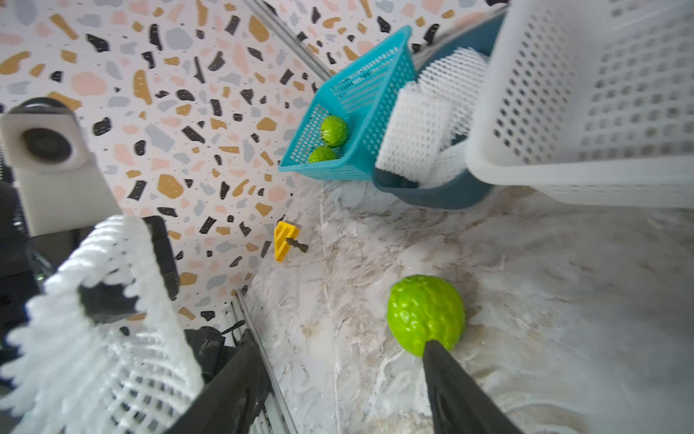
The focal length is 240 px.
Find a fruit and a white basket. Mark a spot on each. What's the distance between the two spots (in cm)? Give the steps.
Fruit: pixel (425, 303), depth ≈ 22.0 cm
White basket: pixel (584, 118), depth ≈ 23.8 cm
Gap across the image ≈ 23.0 cm
Depth gap = 23.8 - 22.0 = 1.8 cm
Distance = √(gap across the image² + depth gap²) = √(23.0² + 1.8²) = 23.1 cm
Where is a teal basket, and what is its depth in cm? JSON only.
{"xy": [358, 95], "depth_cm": 61.2}
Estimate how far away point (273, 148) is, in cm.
79.5
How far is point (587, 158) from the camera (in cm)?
22.2
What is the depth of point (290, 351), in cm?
44.2
